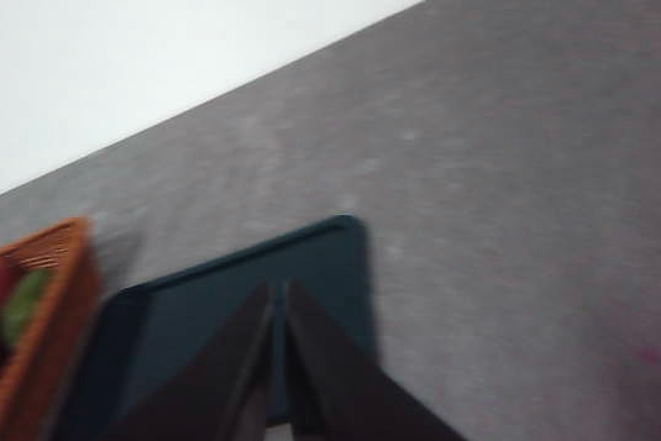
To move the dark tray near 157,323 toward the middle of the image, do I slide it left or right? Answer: right
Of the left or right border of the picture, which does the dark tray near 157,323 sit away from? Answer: right
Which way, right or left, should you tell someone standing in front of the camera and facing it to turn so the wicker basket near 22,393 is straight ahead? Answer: right
